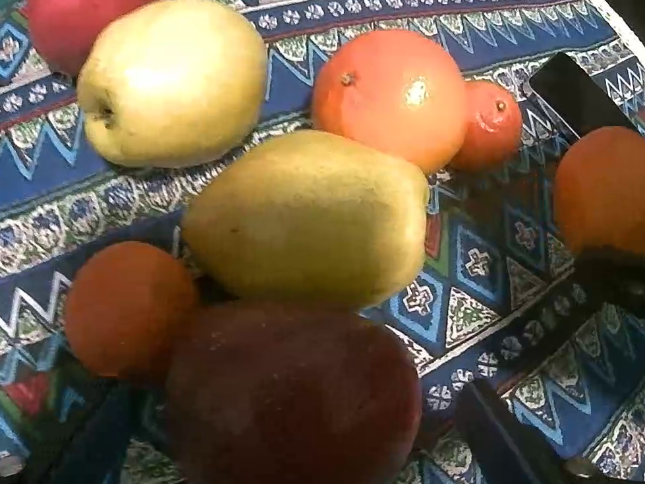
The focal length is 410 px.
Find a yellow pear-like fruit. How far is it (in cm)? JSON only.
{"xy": [310, 223], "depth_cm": 11.1}
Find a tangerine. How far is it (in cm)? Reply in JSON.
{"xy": [491, 124], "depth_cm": 15.5}
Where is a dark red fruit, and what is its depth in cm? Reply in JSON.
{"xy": [290, 407], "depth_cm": 8.0}
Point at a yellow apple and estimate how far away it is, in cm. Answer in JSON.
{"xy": [172, 84], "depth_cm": 11.8}
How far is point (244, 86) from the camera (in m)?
0.132
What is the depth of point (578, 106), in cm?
20.4
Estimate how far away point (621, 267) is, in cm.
9.5
